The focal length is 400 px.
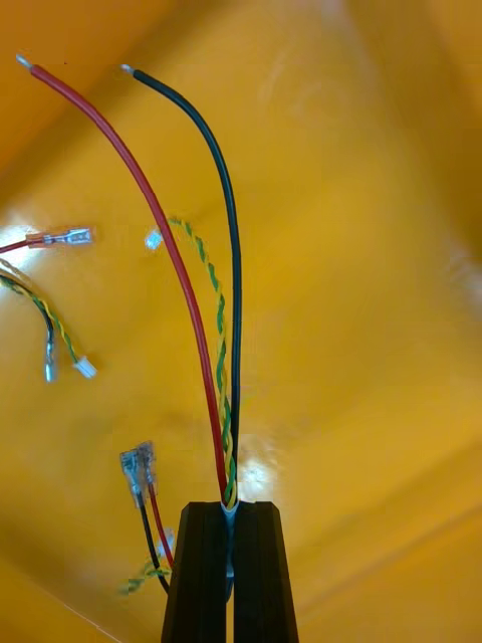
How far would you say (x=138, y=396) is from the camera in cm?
17.8

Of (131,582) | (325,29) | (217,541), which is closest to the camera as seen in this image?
(217,541)

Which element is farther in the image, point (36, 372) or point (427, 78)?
point (36, 372)

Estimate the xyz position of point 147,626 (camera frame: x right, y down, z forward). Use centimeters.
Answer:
(-5.1, 18.1, 23.2)

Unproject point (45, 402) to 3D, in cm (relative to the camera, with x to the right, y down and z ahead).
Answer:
(-8.4, 3.6, 17.7)

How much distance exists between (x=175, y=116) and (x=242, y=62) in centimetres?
2.9

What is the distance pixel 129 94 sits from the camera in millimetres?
138

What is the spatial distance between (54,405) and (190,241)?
96 mm

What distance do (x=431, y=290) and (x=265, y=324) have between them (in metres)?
0.073

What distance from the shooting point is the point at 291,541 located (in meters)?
0.214

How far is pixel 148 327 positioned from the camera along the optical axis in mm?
167

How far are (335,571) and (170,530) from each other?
0.098 m

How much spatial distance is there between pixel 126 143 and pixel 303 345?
4.22 inches

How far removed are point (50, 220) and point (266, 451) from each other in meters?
0.140

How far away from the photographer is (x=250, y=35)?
0.134 m

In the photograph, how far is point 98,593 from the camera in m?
0.221

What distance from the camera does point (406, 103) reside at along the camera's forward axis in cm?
14.4

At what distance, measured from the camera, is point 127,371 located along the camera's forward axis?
17.4cm

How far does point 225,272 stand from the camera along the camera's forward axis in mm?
161

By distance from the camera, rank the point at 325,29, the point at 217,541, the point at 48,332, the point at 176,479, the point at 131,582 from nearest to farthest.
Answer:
the point at 217,541 < the point at 325,29 < the point at 48,332 < the point at 176,479 < the point at 131,582

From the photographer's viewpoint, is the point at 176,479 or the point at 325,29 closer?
the point at 325,29

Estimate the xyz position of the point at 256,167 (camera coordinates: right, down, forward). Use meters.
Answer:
(0.009, -0.058, 0.148)

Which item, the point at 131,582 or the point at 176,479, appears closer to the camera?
the point at 176,479
